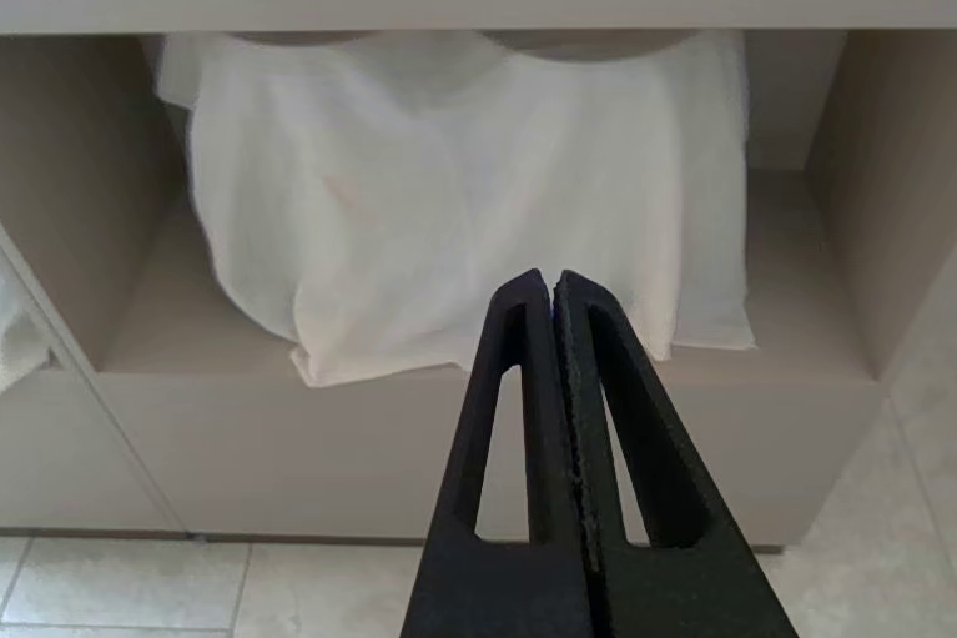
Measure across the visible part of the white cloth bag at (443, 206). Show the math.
True size ≈ 53.3 cm
Edges: (197, 211), (744, 200)
Apparent size = √((744 − 197)² + (211 − 200)²) = 547 px
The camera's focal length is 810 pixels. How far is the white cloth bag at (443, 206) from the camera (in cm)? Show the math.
Distance = focal length × true size / apparent size = 810 × 53.3 / 547 = 78.9 cm
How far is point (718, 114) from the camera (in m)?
0.723
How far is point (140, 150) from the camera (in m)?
0.956
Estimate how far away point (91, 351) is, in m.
0.848
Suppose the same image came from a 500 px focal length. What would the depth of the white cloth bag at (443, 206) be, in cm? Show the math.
Distance = focal length × true size / apparent size = 500 × 53.3 / 547 = 48.7 cm
